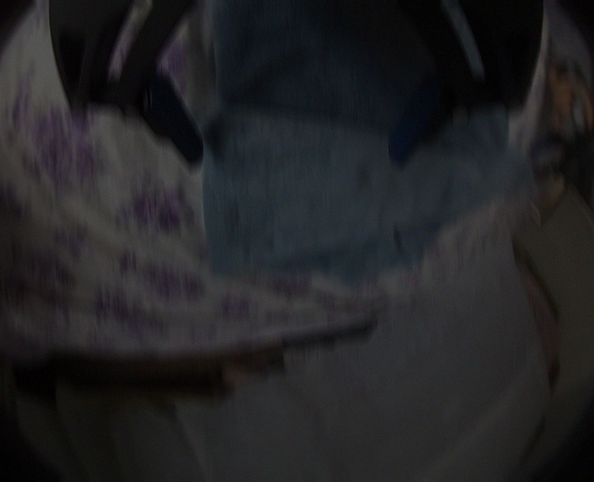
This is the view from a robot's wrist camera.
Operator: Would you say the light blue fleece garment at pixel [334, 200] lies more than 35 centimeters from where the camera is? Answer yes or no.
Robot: No.
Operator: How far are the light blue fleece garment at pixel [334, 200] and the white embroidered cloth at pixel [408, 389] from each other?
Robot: Approximately 65.7 centimeters.
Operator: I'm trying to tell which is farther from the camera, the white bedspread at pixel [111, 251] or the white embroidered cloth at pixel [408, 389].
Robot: The white embroidered cloth.
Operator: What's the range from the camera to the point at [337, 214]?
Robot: Approximately 18.5 centimeters.
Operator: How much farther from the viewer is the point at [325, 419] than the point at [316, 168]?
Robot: Approximately 27.0 centimeters.
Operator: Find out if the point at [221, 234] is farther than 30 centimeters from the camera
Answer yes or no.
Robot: No.
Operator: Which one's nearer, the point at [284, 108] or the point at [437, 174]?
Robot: The point at [284, 108].
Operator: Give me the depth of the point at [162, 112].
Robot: Approximately 6.6 centimeters.
